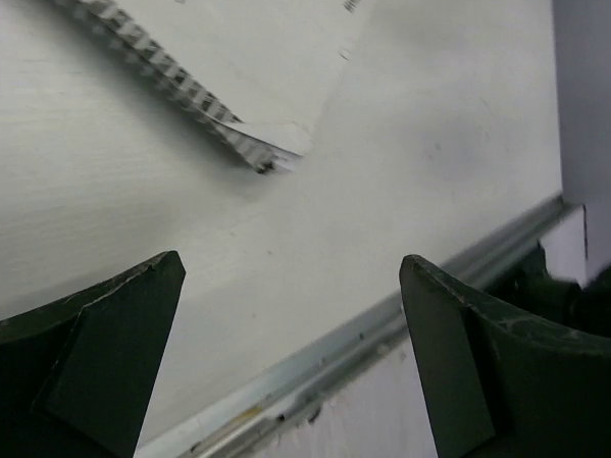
The distance from the fingertips to the thin booklet at (248, 45) is 12.6 centimeters.
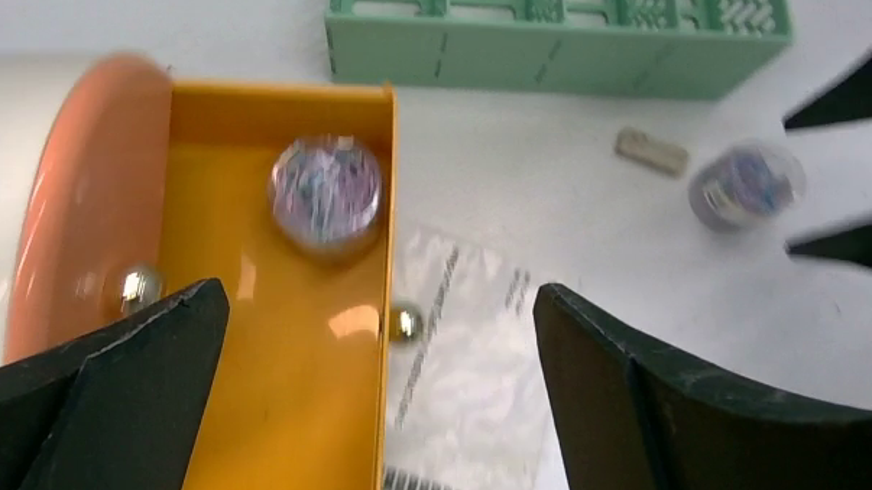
The distance from the fingertips to the dirty eraser at (664, 156) is 38.0 centimeters.
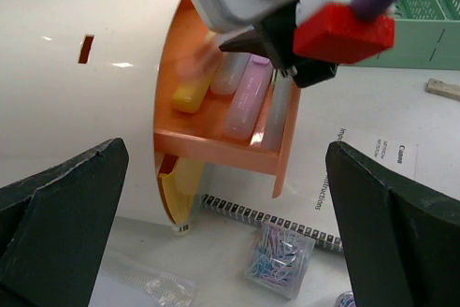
The distance from the fingertips to the pink highlighter at (243, 112) is 12.7 centimeters.
